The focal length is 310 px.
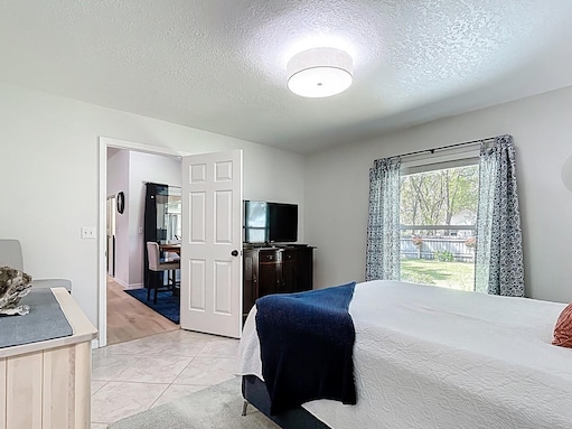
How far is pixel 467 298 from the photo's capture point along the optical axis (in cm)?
193

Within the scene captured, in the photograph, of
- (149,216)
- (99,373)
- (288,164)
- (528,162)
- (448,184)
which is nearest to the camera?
(99,373)

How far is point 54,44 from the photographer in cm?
216

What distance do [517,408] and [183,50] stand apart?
8.37 feet

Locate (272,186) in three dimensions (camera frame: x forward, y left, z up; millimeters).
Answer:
(4756, 200, 406)

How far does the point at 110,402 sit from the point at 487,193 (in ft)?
11.7

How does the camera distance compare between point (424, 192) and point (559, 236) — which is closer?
point (559, 236)

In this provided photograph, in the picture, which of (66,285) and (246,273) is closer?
(66,285)

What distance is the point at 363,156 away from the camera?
430 cm

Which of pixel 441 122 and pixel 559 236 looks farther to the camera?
pixel 441 122

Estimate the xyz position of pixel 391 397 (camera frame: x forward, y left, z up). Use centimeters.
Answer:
(113, -39, -69)

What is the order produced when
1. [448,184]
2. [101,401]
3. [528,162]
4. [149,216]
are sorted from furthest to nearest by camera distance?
[149,216] → [448,184] → [528,162] → [101,401]

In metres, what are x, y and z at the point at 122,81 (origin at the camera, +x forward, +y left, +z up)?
(2.68, 1.34, 1.09)

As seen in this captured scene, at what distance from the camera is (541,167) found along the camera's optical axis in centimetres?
281

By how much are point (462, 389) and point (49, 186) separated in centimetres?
347

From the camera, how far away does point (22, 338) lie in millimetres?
857

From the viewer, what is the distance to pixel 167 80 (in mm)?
2660

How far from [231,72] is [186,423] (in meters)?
2.45

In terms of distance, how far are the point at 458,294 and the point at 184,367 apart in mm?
2201

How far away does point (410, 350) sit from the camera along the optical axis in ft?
3.75

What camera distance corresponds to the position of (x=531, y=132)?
289 cm

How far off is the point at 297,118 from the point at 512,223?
235 centimetres

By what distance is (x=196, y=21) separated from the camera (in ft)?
6.37
